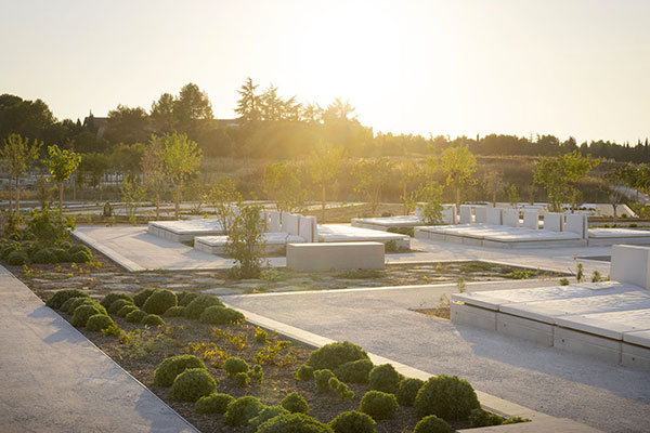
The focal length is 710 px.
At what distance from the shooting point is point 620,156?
62.9 m

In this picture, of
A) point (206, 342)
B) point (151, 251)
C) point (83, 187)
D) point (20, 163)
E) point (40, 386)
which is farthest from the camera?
point (83, 187)

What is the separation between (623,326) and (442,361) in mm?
1551

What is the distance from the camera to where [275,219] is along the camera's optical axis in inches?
649

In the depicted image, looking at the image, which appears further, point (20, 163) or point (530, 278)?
point (20, 163)

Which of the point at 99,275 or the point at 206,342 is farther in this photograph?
the point at 99,275

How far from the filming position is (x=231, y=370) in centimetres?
501

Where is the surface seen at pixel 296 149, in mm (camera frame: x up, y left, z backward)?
(6019, 2594, -64000)

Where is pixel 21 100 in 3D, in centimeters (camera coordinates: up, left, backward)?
(1013, 2643, -6162)

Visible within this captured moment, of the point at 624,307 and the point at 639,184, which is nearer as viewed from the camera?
the point at 624,307

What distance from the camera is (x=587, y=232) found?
1670cm

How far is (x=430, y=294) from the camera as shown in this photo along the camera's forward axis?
888cm

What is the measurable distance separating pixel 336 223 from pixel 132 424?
18.8m

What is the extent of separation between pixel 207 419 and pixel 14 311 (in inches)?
163

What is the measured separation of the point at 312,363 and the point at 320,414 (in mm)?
950

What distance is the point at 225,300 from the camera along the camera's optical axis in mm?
8391

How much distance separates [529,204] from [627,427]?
27.1 metres

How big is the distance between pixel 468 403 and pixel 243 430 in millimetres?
1330

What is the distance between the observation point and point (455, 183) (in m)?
22.8

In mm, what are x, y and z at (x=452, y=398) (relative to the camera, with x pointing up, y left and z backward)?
(-1080, -753, -4191)

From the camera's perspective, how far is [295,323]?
7.10 metres

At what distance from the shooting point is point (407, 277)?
10.8 m

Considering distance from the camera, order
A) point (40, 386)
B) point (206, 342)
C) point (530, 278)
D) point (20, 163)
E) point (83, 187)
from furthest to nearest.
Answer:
point (83, 187) → point (20, 163) → point (530, 278) → point (206, 342) → point (40, 386)
